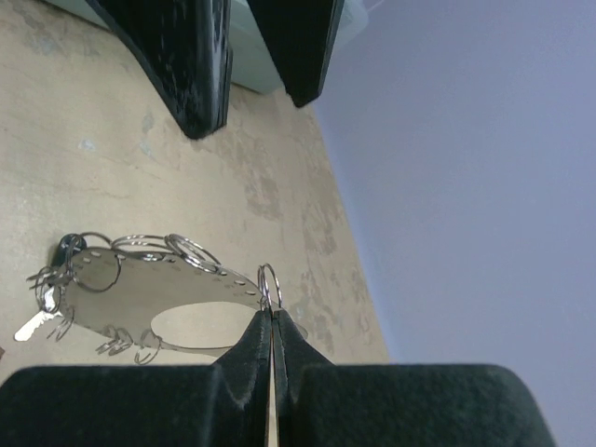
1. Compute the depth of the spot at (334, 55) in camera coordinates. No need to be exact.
89 cm
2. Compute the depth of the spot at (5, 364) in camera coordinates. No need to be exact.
27 cm
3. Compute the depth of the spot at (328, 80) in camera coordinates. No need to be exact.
90 cm
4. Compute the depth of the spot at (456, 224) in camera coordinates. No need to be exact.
73 cm
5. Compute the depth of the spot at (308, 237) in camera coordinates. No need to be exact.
66 cm
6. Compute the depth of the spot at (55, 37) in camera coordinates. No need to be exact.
40 cm
